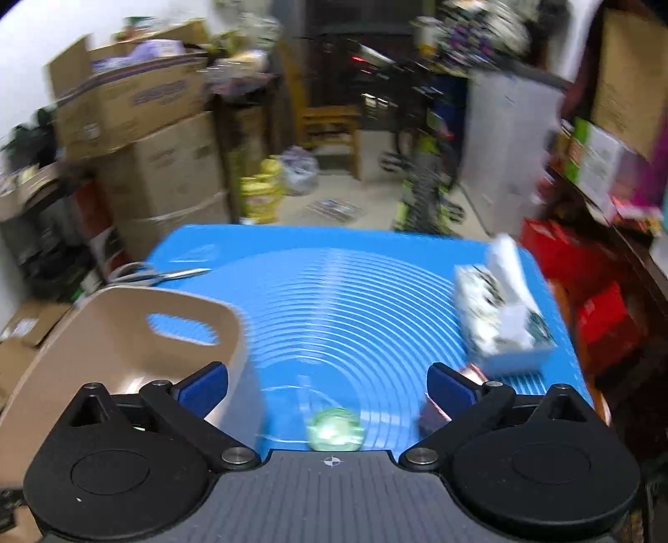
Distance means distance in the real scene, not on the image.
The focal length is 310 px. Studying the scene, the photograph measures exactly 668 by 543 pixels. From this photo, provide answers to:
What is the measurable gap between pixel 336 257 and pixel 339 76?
108.14 inches

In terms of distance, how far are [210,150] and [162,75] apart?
1.227ft

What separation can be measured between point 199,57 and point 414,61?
877mm

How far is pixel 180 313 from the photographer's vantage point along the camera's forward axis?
10.02 inches

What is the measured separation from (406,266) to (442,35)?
184.1 centimetres

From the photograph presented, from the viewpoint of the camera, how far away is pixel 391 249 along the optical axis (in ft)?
1.582

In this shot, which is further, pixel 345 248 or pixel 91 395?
pixel 345 248

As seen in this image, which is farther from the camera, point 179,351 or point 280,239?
point 280,239

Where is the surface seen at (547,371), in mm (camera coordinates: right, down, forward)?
(254, 91, 296)

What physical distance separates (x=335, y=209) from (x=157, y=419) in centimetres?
152.1

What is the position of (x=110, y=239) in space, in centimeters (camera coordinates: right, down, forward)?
(-81.9, -19.9, 92.6)

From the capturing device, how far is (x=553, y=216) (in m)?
0.927

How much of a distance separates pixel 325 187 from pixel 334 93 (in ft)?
4.732

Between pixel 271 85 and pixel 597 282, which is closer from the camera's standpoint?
pixel 597 282

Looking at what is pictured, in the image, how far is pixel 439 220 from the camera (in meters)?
0.767

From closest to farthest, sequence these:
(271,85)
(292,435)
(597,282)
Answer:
(292,435) < (597,282) < (271,85)

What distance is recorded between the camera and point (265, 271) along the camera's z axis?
0.455 metres

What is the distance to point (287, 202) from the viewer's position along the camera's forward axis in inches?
64.24

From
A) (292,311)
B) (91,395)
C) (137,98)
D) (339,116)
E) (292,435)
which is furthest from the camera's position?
(339,116)

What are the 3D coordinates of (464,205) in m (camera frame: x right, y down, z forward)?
(0.724, -0.489, 1.566)

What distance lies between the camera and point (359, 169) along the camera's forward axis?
1.858 meters

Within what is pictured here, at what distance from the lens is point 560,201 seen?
87.0 centimetres

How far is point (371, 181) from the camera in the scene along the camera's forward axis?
183.0 cm
